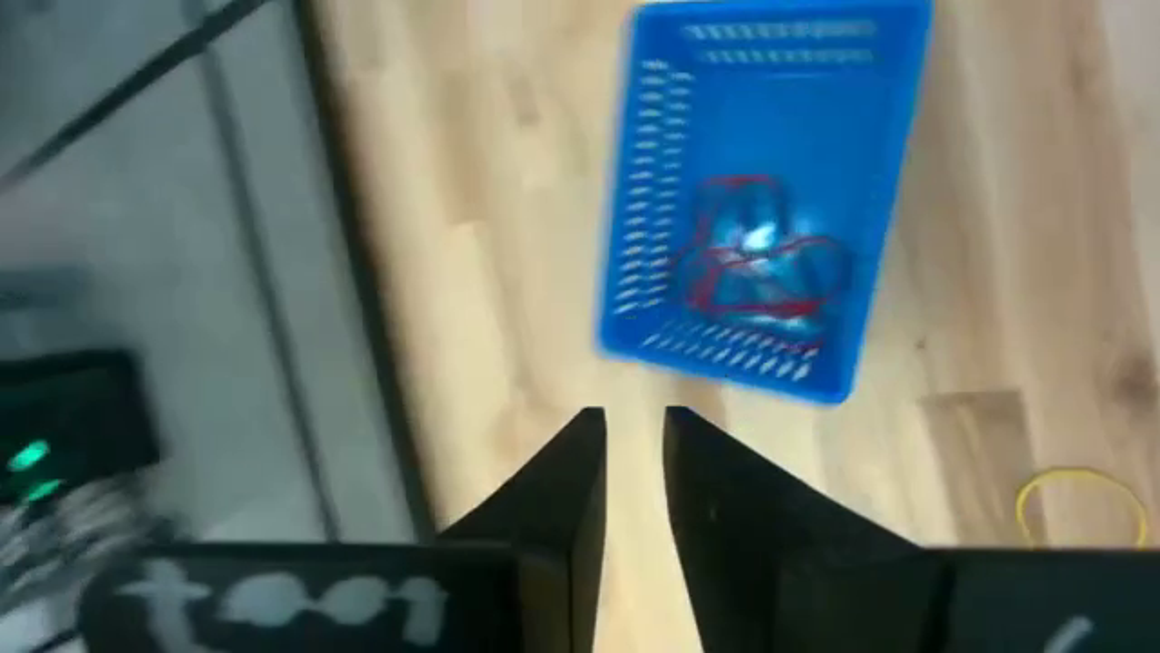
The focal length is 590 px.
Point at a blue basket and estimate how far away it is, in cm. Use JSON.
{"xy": [771, 84], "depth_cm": 27.7}
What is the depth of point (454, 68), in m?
0.36
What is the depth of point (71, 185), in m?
2.30
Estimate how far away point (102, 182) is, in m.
2.19
